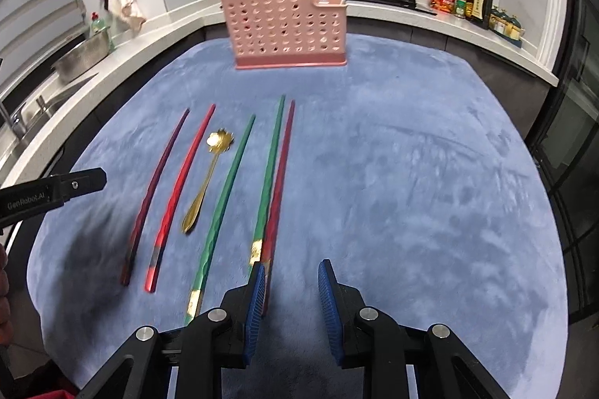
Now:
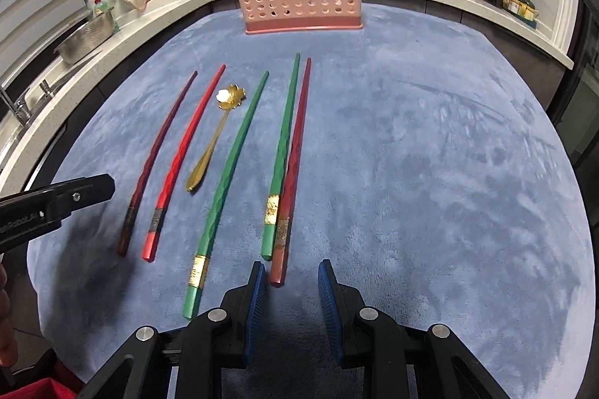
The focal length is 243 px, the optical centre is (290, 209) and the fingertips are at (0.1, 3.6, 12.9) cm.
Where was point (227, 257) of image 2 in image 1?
[218, 292]
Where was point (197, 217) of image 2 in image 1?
[192, 256]
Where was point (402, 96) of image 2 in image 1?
[377, 140]
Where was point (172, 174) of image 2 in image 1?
[168, 213]
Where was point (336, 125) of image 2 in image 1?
[314, 173]
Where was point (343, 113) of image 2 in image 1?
[321, 160]
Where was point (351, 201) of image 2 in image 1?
[323, 245]
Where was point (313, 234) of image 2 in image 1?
[290, 273]
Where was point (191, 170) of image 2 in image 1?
[185, 211]
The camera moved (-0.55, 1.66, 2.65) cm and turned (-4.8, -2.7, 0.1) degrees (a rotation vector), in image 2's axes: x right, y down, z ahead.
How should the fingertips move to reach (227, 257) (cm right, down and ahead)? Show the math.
In image 1: (218, 292)
Lens distortion: too large to triangulate
Depth by eye ≈ 14.1 cm
Right of the camera ≈ -3.8 cm
Down from the camera ≈ 2.9 cm
Offset = (right, down, depth) - fingertips = (-3.8, 2.9, 14.1) - (0.1, 3.6, 12.9) = (-3.9, -0.7, 1.2) cm
Between the fingers? maybe
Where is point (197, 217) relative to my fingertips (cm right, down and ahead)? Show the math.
In image 1: (192, 256)
Lens distortion: too large to triangulate
Depth by eye ≈ 15.7 cm
Right of the camera ≈ -6.4 cm
Down from the camera ≈ 0.6 cm
Offset = (right, down, depth) - fingertips = (-6.4, 0.6, 15.7) - (0.1, 3.6, 12.9) = (-6.5, -3.0, 2.8) cm
Between the fingers? no
